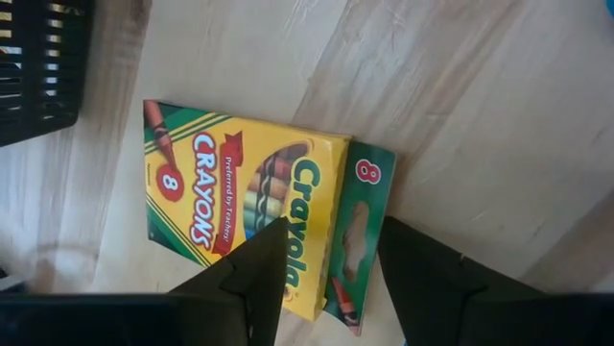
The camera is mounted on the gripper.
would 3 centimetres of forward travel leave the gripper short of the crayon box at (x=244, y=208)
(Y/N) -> N
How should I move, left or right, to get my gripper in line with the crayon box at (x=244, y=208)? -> Left!
